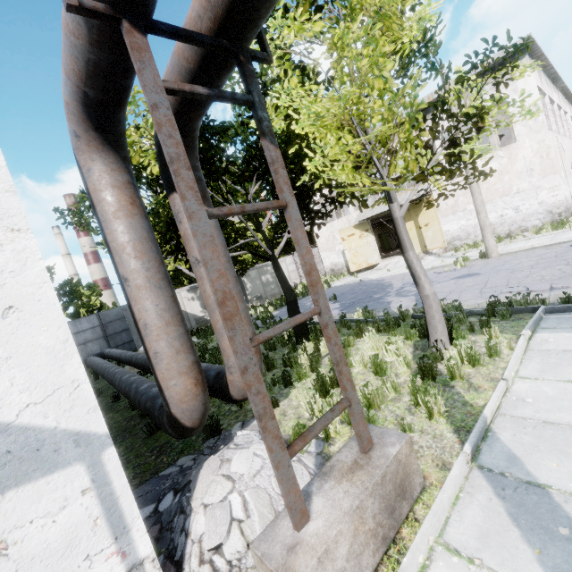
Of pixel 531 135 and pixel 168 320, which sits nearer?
pixel 168 320

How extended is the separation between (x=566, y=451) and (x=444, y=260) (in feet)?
54.3

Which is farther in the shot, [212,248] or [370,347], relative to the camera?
[370,347]

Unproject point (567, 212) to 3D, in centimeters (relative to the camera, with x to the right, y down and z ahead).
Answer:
(1579, -414, 1606)

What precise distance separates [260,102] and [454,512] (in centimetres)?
433

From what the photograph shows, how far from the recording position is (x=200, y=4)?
2.48 metres

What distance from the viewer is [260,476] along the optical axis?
351cm

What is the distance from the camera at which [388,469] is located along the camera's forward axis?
8.97 feet

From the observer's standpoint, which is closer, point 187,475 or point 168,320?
point 168,320

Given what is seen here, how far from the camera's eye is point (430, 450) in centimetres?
351

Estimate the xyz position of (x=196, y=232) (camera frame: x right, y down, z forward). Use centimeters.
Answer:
(-68, -40, 217)

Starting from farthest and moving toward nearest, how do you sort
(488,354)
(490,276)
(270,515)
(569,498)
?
(490,276) → (488,354) → (270,515) → (569,498)

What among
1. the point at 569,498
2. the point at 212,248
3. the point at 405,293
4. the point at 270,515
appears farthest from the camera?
the point at 405,293

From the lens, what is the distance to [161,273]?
360cm

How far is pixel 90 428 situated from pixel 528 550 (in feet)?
12.4

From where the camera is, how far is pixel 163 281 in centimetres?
359

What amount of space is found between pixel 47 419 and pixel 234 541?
86.2 inches

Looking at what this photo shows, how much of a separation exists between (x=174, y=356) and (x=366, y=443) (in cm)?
241

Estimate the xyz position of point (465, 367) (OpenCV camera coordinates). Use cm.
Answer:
(318, 145, 508)

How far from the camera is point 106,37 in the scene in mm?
2232

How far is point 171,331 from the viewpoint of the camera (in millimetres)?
3533

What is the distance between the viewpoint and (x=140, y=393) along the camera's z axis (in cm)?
552

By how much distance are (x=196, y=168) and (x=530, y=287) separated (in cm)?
911
